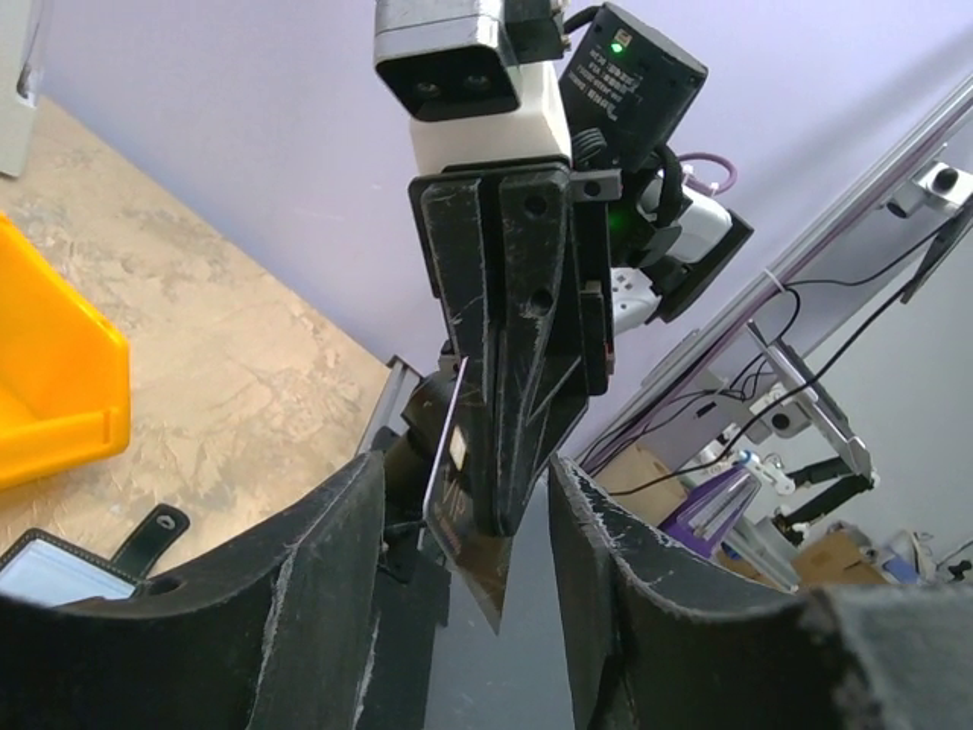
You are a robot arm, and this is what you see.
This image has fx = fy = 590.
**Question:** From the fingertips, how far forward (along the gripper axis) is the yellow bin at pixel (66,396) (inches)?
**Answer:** 5.6in

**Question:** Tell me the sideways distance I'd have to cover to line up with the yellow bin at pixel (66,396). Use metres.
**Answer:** 0.246m to the left

